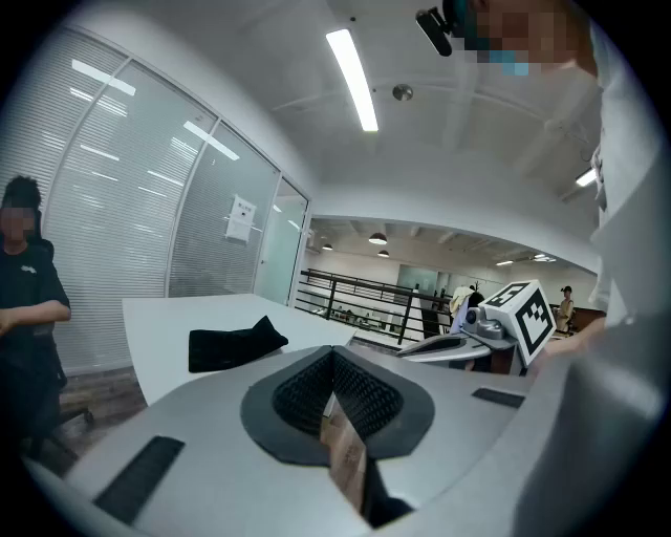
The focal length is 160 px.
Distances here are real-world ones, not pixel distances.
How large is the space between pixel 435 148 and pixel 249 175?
3046 millimetres

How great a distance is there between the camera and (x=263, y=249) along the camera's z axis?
199.5 centimetres

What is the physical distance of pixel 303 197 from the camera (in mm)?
2694

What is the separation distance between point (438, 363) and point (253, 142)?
2232 mm

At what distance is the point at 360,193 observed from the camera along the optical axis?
2.613m

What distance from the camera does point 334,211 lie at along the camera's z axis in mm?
2813

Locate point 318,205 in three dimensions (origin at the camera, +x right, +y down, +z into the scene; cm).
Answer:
(-25.1, -122.6, 295.6)

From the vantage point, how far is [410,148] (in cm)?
229.2

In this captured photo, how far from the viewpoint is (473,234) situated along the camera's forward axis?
1906mm

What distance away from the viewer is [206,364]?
345 mm

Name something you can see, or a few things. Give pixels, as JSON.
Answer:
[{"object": "ceiling strip light", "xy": [351, 79]}]

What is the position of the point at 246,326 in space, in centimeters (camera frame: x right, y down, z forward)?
(-39.6, 27.9, 66.9)

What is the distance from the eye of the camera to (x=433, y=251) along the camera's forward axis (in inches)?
182.30

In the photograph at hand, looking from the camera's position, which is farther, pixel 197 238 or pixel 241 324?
pixel 197 238

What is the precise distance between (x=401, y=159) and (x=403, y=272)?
11.251 feet

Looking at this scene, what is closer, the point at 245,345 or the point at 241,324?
the point at 245,345

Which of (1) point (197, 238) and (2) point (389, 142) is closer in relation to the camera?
(1) point (197, 238)

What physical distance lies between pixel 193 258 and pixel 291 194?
1.774 m
